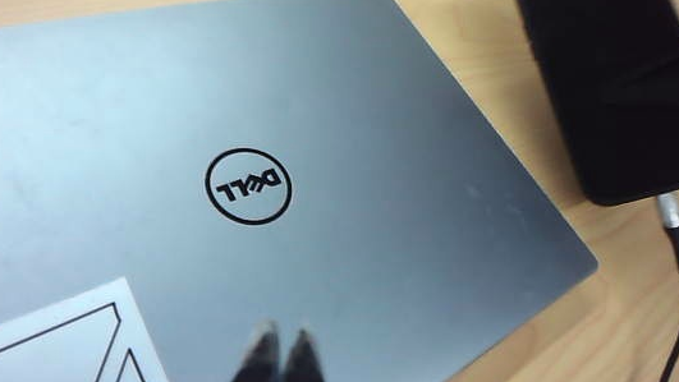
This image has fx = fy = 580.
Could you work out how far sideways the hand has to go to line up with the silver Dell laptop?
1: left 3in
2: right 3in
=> 1: left 3in
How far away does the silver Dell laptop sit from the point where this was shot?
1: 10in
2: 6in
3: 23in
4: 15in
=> 1: 10in
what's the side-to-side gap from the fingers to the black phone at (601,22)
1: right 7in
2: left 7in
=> 1: right 7in
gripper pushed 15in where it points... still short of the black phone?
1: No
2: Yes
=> 1: No
